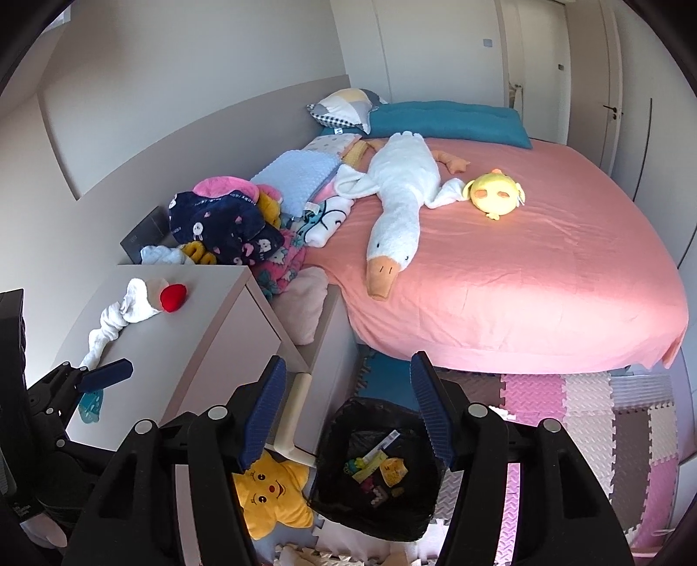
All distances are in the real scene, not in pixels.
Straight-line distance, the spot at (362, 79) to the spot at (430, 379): 288.5 centimeters.
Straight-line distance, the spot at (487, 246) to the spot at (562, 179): 83.5 centimeters.
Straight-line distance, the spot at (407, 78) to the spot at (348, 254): 236.2 centimeters.
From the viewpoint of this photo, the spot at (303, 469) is 77.1 centimeters away.
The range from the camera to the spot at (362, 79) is 201.9 centimeters.
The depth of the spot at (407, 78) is 192.8 centimeters.
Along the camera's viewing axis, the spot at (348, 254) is 76.0 centimeters out.
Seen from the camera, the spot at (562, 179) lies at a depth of 93.9 centimeters.
